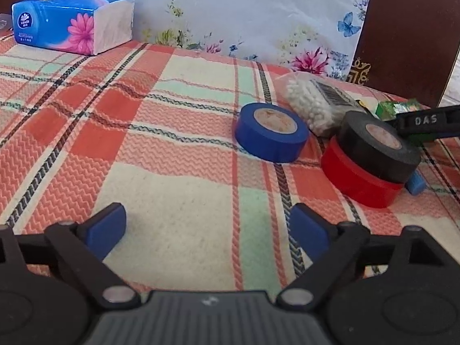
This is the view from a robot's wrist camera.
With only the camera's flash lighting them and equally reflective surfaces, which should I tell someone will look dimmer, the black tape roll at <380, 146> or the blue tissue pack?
the blue tissue pack
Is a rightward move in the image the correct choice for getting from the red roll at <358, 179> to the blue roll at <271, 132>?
no
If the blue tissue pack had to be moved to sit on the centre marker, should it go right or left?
right
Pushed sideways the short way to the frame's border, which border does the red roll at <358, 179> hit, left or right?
right
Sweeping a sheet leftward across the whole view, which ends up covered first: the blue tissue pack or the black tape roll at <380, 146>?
the black tape roll
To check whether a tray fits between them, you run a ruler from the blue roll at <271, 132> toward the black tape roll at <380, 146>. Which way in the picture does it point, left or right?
right
